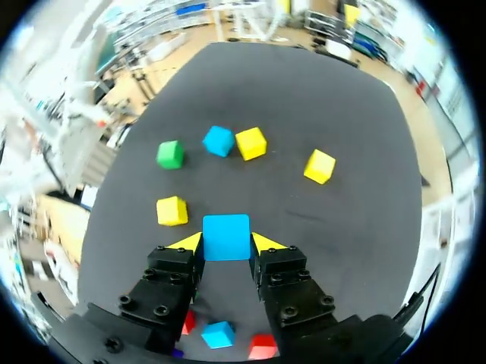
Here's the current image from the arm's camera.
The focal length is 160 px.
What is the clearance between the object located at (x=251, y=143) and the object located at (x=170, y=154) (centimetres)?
8.5
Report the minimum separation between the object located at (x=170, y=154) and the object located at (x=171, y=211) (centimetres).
5.5
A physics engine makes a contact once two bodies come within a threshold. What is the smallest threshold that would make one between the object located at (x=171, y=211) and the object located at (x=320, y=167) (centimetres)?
16.8
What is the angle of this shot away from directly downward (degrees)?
20
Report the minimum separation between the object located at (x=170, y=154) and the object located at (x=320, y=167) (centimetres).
18.0
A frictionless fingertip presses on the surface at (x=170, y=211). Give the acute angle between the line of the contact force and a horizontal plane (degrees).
88
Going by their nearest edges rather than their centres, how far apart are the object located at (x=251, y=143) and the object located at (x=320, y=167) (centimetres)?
6.0
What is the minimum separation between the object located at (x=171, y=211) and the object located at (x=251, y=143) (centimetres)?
10.0
